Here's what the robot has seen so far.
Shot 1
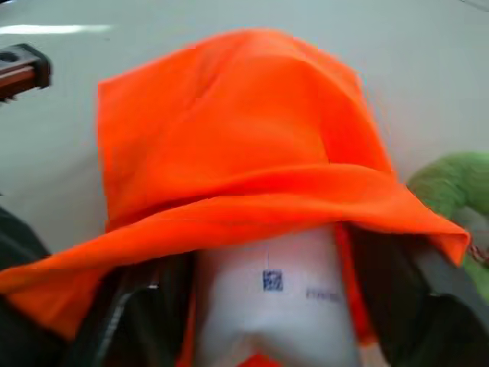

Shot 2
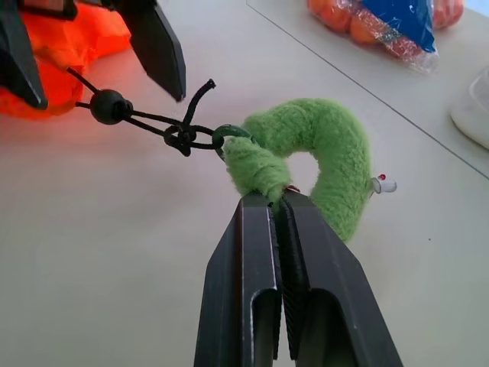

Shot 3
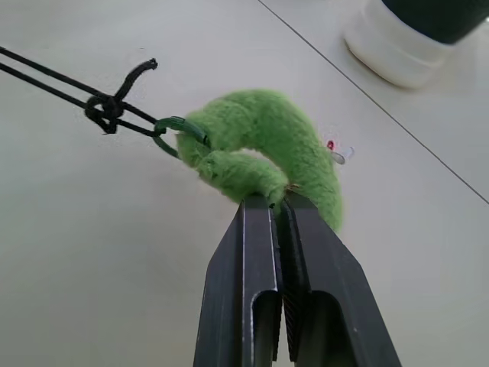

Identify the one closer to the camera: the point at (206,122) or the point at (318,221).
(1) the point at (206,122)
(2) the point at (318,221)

(2)

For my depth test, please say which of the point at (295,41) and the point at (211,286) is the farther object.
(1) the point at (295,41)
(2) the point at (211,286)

(1)

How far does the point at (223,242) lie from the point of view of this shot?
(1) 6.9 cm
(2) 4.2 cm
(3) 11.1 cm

(1)

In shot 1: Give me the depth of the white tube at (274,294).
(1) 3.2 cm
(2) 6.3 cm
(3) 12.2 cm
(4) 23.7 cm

(2)

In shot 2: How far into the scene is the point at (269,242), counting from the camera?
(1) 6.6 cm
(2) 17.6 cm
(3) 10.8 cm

(1)

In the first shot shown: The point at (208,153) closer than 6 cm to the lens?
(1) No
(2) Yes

(1)

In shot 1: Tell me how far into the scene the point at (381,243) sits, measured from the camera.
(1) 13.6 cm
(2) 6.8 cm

(2)

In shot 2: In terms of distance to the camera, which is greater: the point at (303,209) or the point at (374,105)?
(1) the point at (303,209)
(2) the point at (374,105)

(2)

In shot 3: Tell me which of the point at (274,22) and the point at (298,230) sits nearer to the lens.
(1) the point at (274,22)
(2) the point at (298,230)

(2)

